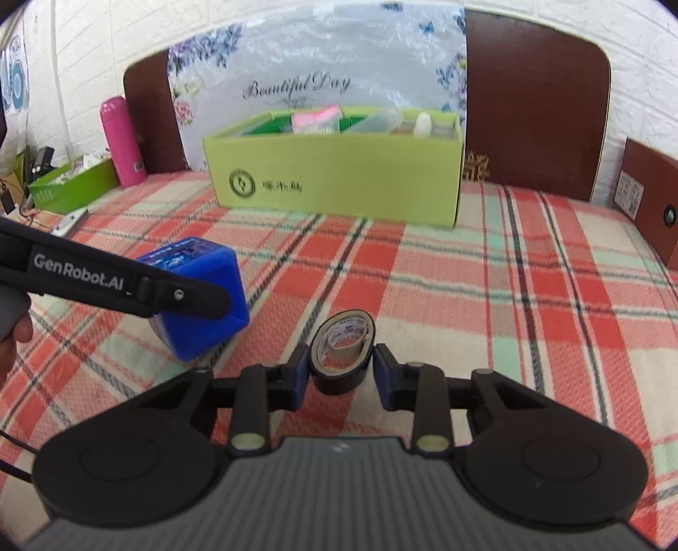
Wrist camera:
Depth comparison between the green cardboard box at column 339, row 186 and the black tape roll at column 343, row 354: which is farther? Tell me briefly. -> I think the green cardboard box.
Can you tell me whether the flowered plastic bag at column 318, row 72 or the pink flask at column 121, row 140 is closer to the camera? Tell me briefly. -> The closer one is the flowered plastic bag.
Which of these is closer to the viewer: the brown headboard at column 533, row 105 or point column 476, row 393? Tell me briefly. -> The nearer one is point column 476, row 393.
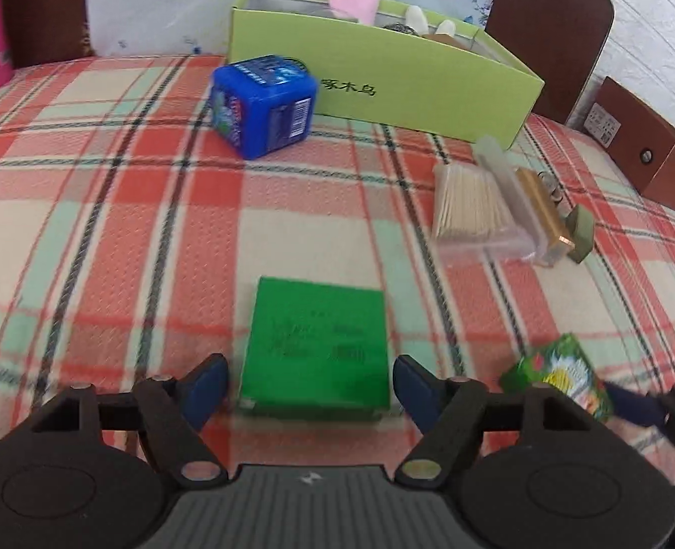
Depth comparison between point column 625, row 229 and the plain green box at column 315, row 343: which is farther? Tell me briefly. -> I think point column 625, row 229.
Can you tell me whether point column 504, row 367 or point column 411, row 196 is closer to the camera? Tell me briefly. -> The closer one is point column 504, row 367.
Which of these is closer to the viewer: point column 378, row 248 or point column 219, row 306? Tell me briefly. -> The nearer one is point column 219, row 306.
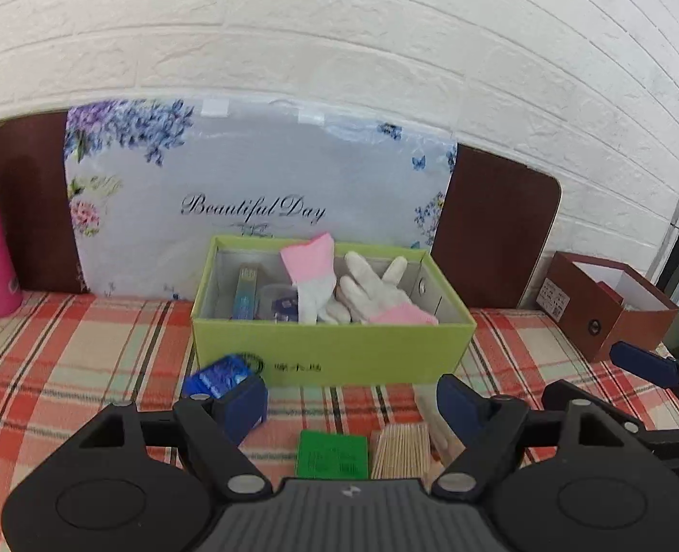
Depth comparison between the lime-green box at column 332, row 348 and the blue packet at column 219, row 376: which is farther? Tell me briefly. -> I think the lime-green box.
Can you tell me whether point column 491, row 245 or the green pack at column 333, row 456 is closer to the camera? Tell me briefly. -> The closer one is the green pack at column 333, row 456.
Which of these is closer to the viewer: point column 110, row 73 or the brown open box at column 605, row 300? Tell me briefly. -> The nearer one is point column 110, row 73.
